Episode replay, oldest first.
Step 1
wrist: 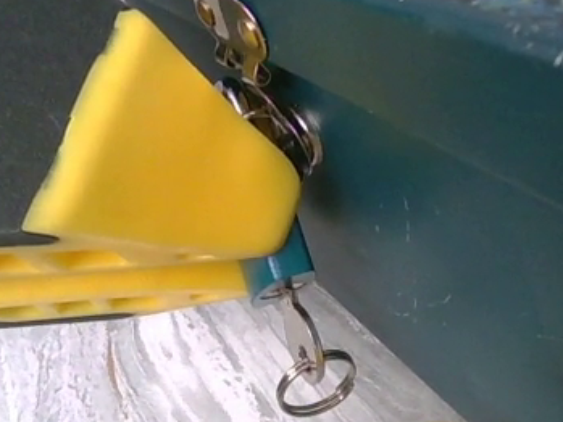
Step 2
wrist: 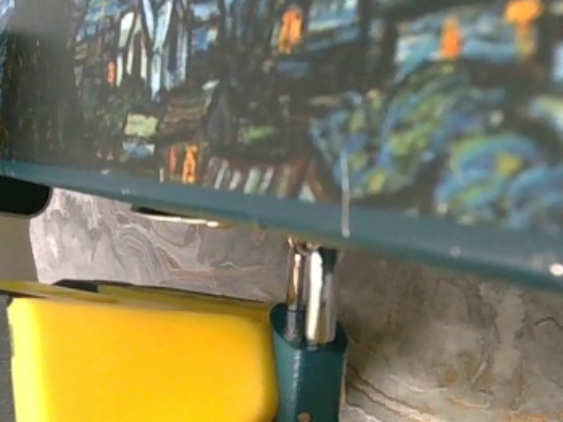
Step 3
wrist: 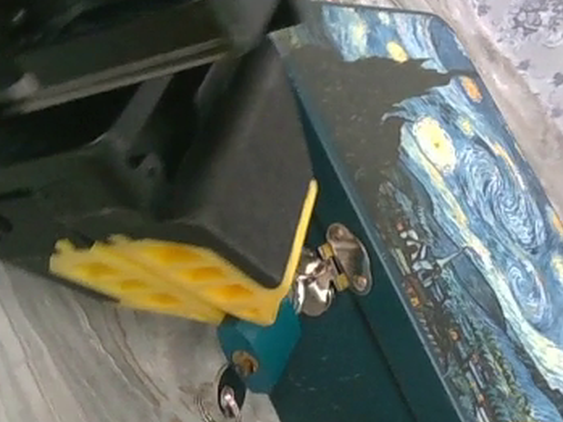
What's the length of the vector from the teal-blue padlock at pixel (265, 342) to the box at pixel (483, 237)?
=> 0.095 m.
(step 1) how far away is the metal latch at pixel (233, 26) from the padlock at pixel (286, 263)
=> 0.039 m.
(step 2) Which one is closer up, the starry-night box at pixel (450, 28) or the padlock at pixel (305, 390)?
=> The starry-night box.
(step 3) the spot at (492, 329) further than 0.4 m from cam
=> No.
